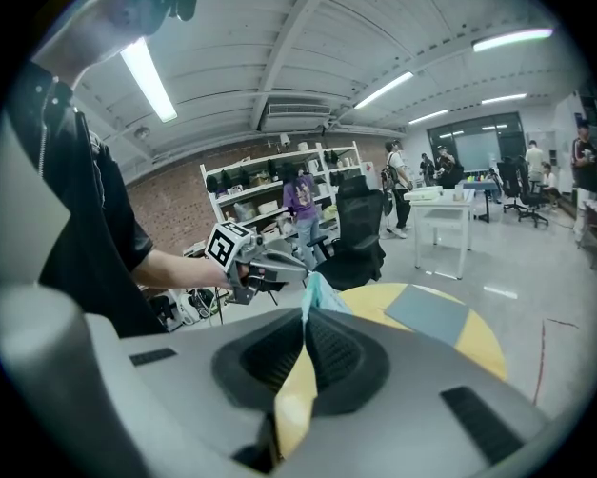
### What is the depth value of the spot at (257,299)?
Maybe 74.7 inches.

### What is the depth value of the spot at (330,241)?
Maybe 103.5 inches.

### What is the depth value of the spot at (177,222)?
Maybe 87.3 inches.

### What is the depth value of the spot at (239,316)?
Maybe 64.7 inches.

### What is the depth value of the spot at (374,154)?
Maybe 154.0 inches.

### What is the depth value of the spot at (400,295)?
Maybe 15.5 inches.

